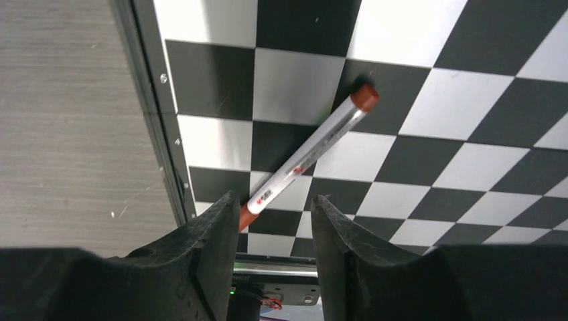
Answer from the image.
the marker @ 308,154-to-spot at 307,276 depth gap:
17.3 centimetres.
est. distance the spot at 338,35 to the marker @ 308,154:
5.6 centimetres.
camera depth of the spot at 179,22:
10.5 centimetres.
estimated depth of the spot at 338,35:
10.7 centimetres.
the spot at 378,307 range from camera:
5.6 centimetres.
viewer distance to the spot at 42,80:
14.9 centimetres.
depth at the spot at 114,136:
17.7 centimetres.
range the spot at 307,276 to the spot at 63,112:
26.4 centimetres.
